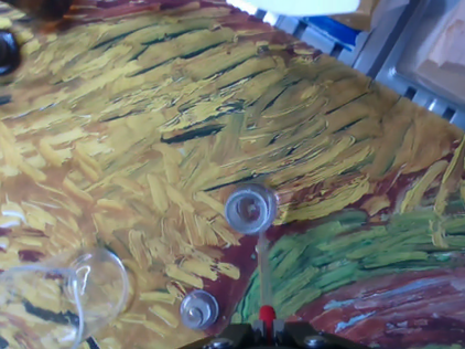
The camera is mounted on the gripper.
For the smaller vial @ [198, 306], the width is 3.7 cm.
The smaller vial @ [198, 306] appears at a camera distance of 48.3 cm.
